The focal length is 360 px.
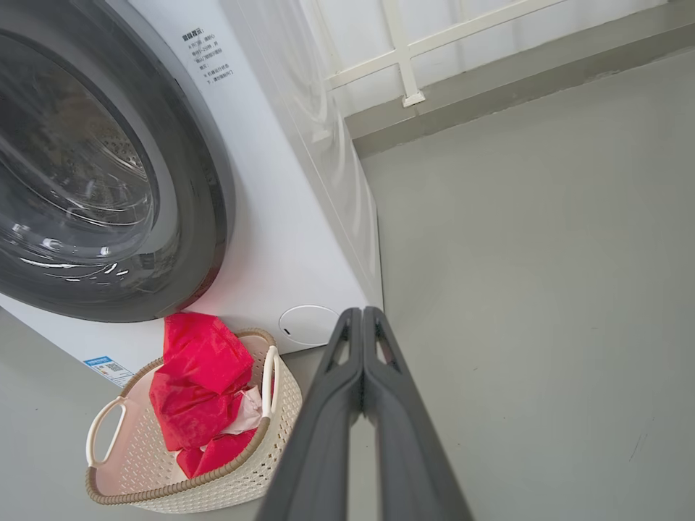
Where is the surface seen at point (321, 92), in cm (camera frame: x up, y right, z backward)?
(28.8, -4.5, -60.7)

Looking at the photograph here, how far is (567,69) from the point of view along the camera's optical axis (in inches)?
39.17

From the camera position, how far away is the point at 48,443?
0.75m

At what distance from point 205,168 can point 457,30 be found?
3.336 ft

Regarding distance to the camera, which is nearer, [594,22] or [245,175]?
[245,175]

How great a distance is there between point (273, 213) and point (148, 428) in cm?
40.7

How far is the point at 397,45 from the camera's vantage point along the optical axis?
3.455 feet

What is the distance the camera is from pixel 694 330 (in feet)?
1.35

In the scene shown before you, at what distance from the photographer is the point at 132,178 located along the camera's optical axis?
1.464ft

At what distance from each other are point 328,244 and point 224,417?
0.27 meters

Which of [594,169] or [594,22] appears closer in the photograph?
[594,169]

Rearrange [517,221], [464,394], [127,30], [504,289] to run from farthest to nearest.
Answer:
[517,221] → [504,289] → [464,394] → [127,30]

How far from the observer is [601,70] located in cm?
99.7

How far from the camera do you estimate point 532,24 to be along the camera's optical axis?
43.44 inches

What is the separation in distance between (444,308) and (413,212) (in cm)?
31.1

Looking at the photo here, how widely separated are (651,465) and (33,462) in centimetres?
107.1

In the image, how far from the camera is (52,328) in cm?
61.0

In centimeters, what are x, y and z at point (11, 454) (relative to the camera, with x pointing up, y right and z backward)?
(-44.4, -77.0, -78.0)

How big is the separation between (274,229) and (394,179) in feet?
1.91

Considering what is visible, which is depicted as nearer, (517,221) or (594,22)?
(517,221)

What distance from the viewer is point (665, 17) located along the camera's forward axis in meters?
0.95

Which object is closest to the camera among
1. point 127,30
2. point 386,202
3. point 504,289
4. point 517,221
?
point 127,30

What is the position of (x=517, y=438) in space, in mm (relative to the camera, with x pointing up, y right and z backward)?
(-207, 197, -406)
